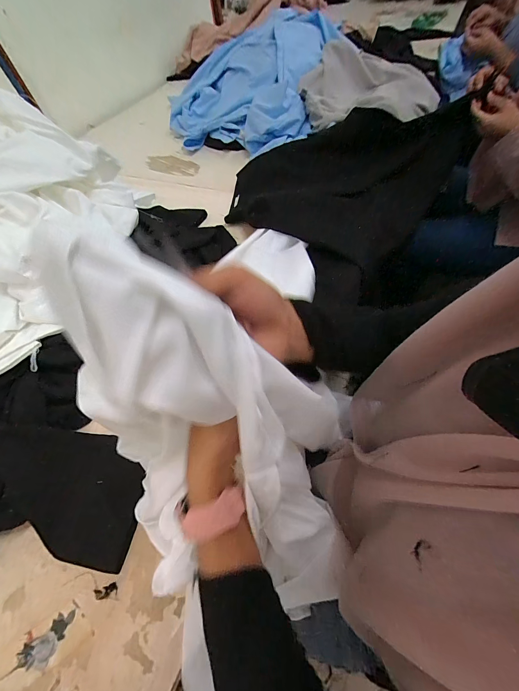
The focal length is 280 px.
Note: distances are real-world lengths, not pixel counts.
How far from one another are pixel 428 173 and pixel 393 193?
78 millimetres

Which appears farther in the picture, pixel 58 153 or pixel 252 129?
pixel 252 129

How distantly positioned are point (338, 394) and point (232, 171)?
714 millimetres

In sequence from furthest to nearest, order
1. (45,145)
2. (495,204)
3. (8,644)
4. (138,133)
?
(138,133) → (495,204) → (45,145) → (8,644)

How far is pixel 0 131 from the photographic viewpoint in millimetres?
489

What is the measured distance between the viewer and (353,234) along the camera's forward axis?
2.535 feet

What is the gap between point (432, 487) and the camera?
0.19 metres

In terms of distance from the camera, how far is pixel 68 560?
1.092 feet

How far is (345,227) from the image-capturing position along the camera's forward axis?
0.76 meters

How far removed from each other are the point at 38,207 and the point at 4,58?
0.85 m

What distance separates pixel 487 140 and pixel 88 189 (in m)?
0.86

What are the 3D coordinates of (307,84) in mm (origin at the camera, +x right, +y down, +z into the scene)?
(132, -721, 767)

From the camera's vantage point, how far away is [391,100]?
759 mm

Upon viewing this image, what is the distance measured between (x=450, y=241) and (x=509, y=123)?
24.7 cm

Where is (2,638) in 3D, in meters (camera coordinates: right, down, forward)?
(-0.281, 0.320, 0.304)

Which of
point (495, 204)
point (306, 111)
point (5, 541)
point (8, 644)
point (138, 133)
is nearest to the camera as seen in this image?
point (8, 644)

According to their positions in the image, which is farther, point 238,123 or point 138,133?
point 138,133

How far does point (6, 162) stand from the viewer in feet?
1.59

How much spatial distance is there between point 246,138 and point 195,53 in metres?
0.97

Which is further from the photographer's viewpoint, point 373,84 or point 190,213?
point 373,84

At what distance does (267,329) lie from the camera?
20.4cm

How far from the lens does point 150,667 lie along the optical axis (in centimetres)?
27.9

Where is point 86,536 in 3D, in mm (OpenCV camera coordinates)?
(-214, 236, 344)
